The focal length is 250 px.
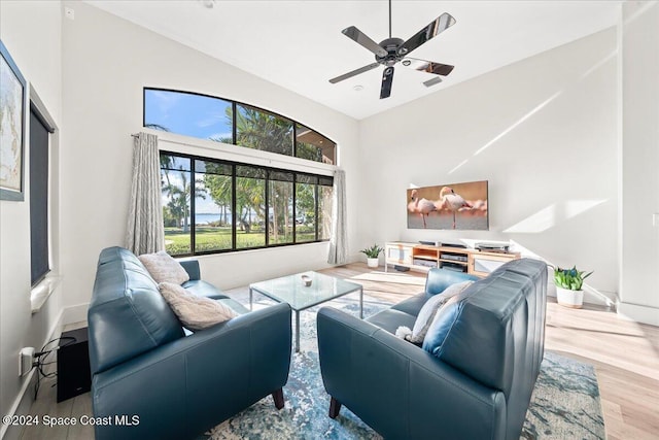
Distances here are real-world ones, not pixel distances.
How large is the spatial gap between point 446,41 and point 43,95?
4.27m

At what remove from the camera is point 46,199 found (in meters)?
2.39

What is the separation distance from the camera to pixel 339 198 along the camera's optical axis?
543 cm

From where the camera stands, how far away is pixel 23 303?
153 cm

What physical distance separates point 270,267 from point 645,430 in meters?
4.19

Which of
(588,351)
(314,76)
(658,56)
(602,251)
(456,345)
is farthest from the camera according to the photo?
(314,76)

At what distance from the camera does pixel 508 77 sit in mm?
3908

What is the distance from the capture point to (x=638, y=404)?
160cm

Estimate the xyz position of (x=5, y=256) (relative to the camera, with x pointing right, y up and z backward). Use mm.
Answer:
(-1700, -189, -1320)

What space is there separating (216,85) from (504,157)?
4552 mm

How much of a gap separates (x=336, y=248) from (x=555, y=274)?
3514 mm

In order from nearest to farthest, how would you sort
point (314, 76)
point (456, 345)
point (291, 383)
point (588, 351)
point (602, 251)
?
point (456, 345), point (291, 383), point (588, 351), point (602, 251), point (314, 76)

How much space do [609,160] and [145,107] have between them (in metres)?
5.91

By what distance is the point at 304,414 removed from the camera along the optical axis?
1.49 metres

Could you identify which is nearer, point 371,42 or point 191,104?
point 371,42

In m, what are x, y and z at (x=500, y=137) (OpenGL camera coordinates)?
(2.72, 1.31, -3.99)

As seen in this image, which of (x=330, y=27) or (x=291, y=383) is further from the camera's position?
(x=330, y=27)

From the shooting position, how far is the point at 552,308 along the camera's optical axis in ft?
10.2

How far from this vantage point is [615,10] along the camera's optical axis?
288 cm

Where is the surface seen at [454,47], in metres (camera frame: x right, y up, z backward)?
(1.70, 2.34, -3.43)

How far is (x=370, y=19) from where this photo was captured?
2.95 metres

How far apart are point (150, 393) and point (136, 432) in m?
0.15
